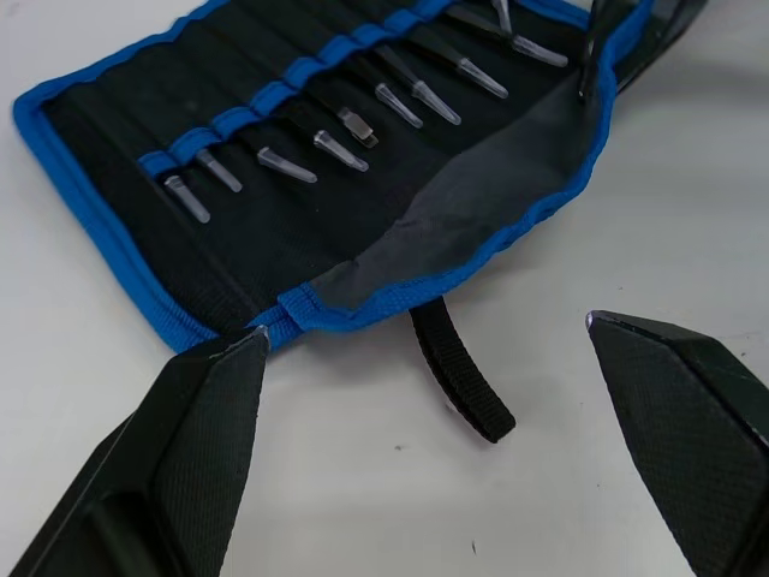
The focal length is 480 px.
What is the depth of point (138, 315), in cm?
14.8
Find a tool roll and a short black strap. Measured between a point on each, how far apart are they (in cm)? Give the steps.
Tool roll: pixel (292, 167), depth ~ 17.3 cm
Short black strap: pixel (463, 384), depth ~ 13.1 cm
Offset in the image plane ~ 9.0 cm
Depth offset = 17.3 - 13.1 = 4.2 cm
Total distance = sqrt(offset in the image plane**2 + depth offset**2) = sqrt(9.0**2 + 4.2**2) = 9.9 cm
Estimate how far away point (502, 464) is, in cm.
12.3
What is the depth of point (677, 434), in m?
0.073
